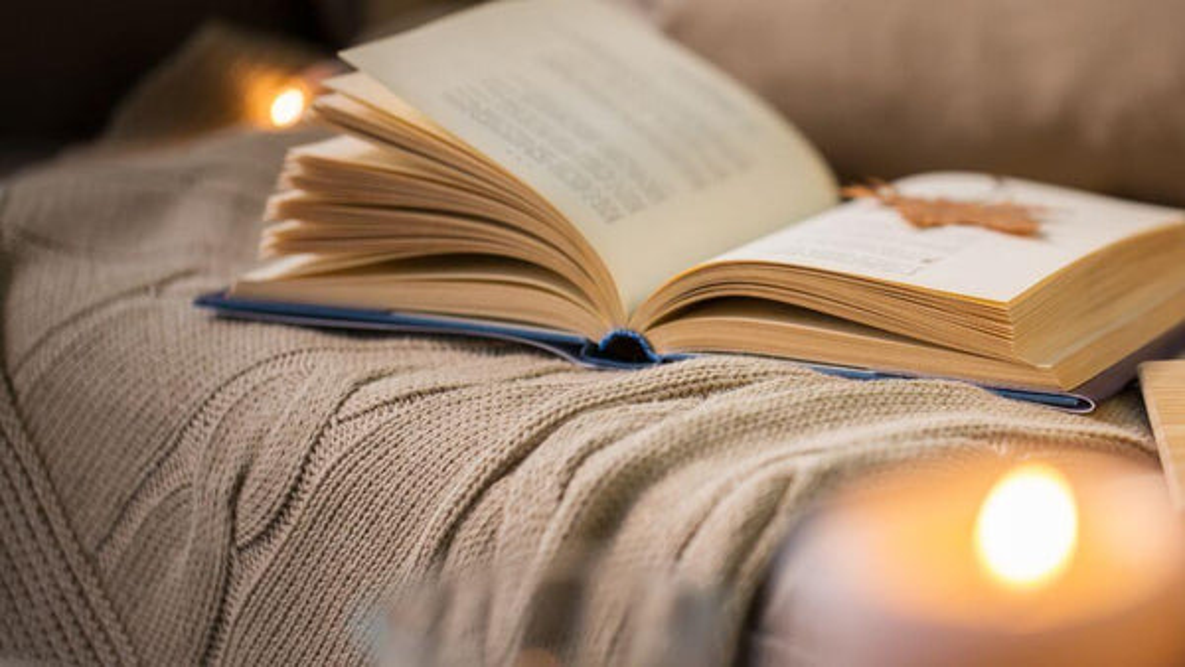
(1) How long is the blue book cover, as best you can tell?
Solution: 0.280 m
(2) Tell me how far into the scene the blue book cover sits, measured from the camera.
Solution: 0.575 m
